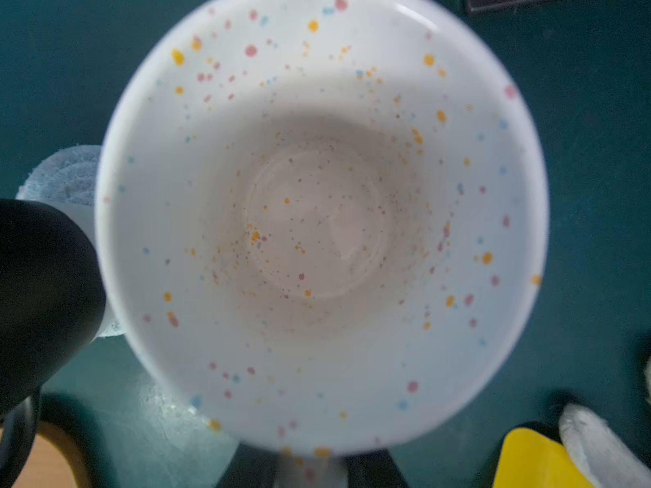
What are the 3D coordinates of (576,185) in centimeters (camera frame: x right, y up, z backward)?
(13.8, 3.1, -16.6)

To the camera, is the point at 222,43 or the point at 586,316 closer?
the point at 222,43

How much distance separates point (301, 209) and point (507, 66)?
134 mm

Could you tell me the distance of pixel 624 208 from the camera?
16.8cm

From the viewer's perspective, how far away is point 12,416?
0.103m

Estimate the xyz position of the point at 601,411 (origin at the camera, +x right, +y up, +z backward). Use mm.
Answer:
(163, -93, -182)

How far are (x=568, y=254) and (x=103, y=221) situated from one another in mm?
218

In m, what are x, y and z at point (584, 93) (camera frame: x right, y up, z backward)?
(0.139, 0.076, -0.160)

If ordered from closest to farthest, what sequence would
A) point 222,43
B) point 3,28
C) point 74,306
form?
point 222,43 → point 74,306 → point 3,28

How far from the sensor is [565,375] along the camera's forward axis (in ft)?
0.586

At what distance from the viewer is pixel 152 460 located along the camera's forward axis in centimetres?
17.4

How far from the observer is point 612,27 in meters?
0.156

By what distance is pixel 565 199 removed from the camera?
0.545 feet

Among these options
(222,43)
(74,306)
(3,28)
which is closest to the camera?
(222,43)

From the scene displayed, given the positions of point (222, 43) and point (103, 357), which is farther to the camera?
point (103, 357)

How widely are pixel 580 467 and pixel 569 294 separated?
0.088 m

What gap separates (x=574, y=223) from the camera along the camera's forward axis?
0.551 feet

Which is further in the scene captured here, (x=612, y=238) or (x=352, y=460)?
(x=612, y=238)

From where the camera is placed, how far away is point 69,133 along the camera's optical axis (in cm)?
14.7

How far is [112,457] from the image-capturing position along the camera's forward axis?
17.2 centimetres

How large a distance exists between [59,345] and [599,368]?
0.274 m

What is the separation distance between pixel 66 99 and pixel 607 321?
339mm

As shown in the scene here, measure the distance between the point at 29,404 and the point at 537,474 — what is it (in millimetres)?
263
